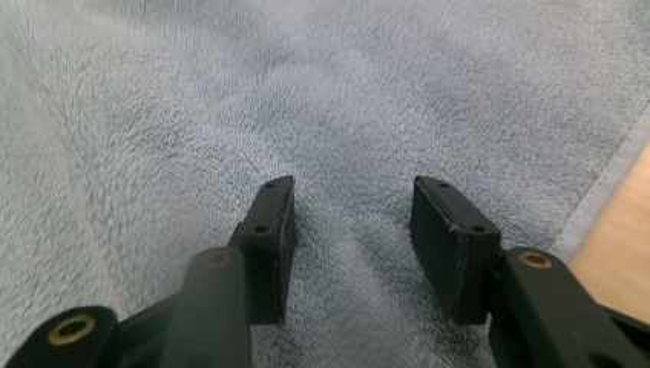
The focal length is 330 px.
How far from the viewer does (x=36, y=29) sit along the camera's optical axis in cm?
17.9

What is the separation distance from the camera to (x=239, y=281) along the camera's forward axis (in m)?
0.063

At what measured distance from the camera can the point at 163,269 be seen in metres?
0.102

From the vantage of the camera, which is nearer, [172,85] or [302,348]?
[302,348]

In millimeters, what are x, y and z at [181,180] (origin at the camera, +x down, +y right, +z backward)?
(-1, -52, -121)

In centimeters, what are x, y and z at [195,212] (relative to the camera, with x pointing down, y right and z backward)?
(1.0, -4.4, -11.4)

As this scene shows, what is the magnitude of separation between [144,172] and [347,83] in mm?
90

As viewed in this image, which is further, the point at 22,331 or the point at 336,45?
the point at 336,45

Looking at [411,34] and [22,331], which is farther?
[411,34]

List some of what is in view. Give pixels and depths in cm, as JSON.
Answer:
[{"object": "towel", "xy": [307, 75], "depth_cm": 15.3}]

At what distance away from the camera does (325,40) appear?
0.545 feet

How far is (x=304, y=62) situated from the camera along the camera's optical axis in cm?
16.0

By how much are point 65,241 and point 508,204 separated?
0.482 feet

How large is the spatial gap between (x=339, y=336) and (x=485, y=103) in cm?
10.7

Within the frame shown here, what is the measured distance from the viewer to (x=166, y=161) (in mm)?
126

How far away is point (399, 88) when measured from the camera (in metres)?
0.144

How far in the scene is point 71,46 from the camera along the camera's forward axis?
0.560 ft

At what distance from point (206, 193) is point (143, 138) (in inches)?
1.66
